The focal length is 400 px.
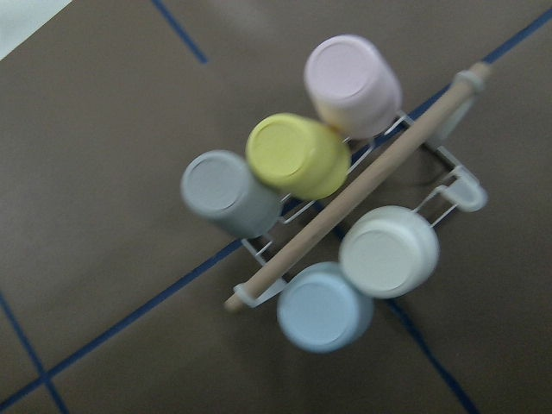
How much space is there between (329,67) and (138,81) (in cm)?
30.5

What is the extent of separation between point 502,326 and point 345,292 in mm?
213

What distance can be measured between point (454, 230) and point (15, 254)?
0.530 meters

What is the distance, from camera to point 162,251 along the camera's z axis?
0.477 meters

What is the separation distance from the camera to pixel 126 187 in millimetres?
494

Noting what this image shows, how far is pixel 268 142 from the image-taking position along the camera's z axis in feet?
1.007

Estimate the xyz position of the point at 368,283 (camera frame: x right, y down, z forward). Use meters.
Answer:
(0.066, 0.053, 0.289)

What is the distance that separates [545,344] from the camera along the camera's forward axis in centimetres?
39.6

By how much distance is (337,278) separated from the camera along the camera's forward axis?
303mm

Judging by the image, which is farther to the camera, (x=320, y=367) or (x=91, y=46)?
(x=91, y=46)

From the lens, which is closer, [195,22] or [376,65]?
[376,65]

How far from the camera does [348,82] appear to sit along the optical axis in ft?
0.962

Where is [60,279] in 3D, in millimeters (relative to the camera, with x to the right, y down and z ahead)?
(-267, 86, 497)

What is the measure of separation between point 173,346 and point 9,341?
0.719ft

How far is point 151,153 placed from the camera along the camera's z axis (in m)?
0.493

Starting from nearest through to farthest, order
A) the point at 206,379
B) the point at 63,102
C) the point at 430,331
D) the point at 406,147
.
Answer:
the point at 406,147 → the point at 430,331 → the point at 206,379 → the point at 63,102

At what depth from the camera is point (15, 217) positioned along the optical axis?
0.516 metres

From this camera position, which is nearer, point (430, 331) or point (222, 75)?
point (430, 331)

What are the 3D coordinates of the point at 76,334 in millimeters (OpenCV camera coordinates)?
(-243, 152, 487)

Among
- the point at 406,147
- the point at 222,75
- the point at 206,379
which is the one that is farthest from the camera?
the point at 222,75

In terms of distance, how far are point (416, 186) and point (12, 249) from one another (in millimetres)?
502

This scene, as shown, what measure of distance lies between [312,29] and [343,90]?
0.217 m

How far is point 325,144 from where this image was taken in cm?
31.4
